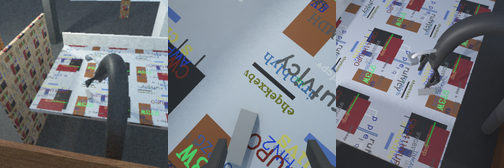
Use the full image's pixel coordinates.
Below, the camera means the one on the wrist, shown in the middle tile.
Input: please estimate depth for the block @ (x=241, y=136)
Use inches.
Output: 8.6 in
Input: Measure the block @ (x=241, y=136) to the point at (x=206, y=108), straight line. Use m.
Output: 0.078 m
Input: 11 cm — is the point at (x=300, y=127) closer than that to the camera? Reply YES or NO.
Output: NO
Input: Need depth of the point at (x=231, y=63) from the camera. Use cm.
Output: 25.4 cm
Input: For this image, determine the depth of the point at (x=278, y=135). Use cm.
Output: 22.7 cm
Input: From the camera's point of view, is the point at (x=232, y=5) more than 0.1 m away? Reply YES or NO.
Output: YES
